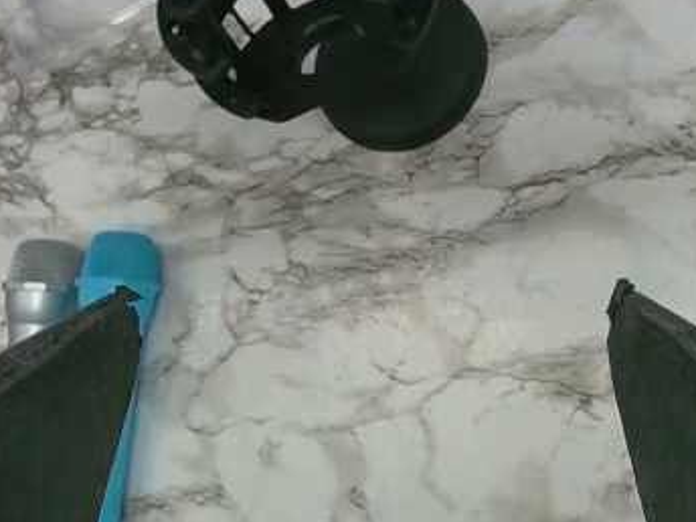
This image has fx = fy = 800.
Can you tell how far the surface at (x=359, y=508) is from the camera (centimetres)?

45.3

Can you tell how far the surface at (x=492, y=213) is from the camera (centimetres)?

45.2

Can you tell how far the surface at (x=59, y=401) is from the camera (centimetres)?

11.8

